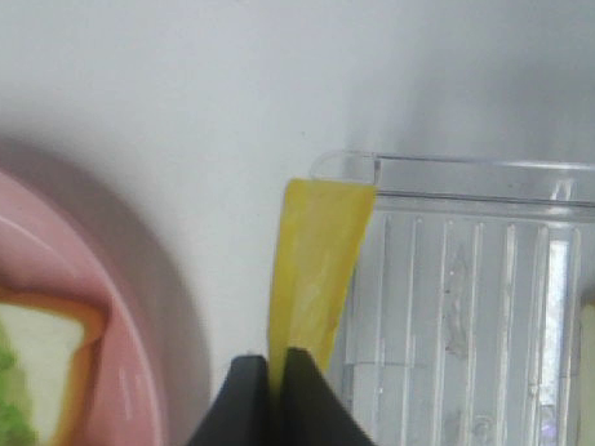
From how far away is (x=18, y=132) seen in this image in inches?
9.45

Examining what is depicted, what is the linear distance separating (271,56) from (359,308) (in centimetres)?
9.6

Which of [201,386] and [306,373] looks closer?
[306,373]

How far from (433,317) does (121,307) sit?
0.109 metres

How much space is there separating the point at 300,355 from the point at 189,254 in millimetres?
130

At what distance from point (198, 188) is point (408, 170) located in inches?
3.00

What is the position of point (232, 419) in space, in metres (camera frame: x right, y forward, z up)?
(-0.009, 0.091, -0.028)

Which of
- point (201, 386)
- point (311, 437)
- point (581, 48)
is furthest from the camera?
point (201, 386)

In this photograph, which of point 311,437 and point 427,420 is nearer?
point 311,437

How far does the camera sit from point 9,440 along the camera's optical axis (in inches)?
8.79

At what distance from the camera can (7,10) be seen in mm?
236

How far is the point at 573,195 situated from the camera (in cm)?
22.8

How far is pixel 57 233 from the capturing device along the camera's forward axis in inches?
9.09

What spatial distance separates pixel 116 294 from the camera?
20.9cm

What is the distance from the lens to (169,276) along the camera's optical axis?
241 mm

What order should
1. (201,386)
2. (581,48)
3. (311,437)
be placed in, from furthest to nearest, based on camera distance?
(201,386)
(581,48)
(311,437)

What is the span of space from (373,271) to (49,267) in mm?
120

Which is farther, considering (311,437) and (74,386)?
(74,386)

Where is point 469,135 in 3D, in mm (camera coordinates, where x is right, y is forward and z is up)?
(59, 229, 30)

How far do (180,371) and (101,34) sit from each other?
0.424 feet

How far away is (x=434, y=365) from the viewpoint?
9.29 inches

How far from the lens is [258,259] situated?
0.237m

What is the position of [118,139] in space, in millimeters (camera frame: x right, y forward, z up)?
(-67, 237, 31)
